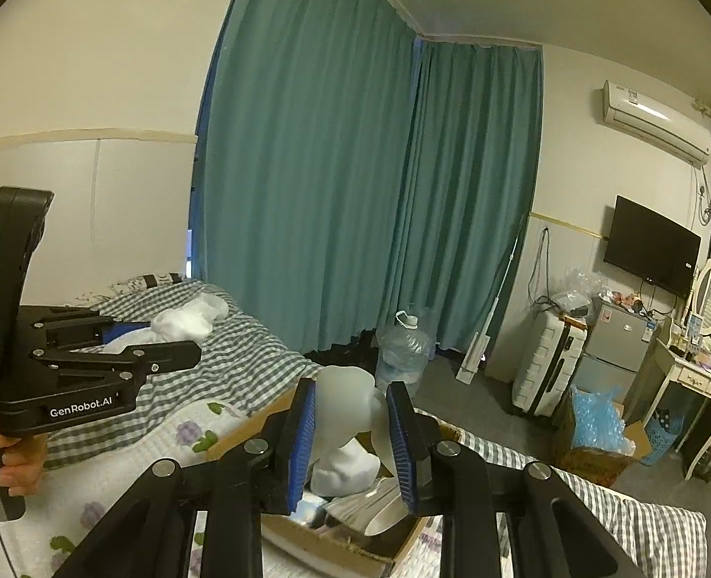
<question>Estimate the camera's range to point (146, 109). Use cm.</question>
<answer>62.4 centimeters</answer>
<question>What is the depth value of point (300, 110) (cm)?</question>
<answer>117.8 centimeters</answer>
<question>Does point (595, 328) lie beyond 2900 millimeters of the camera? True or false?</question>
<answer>false</answer>
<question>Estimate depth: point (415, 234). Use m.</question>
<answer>2.181 meters</answer>
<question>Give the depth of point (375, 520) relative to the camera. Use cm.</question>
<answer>22.3 centimeters</answer>
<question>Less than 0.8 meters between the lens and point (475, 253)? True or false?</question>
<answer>false</answer>
